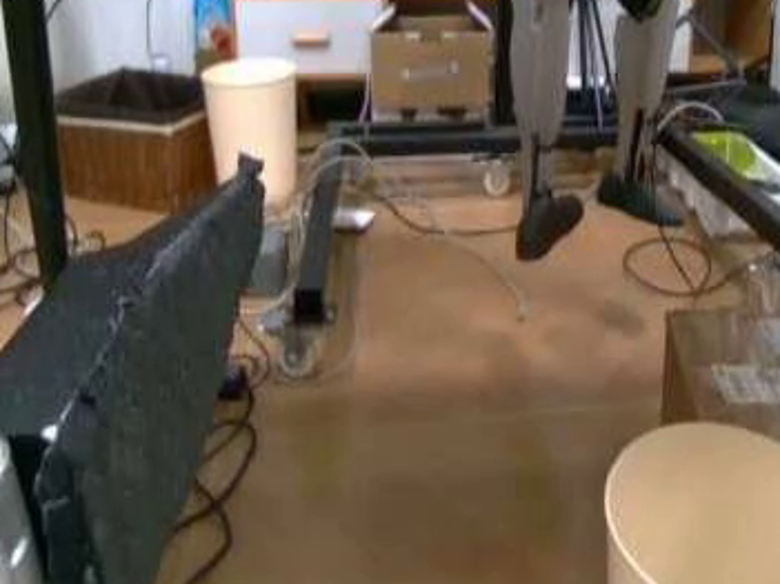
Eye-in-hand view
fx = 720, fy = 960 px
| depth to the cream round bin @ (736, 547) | 74 cm |
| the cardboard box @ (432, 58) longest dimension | 35 cm |
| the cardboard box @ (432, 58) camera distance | 213 cm |
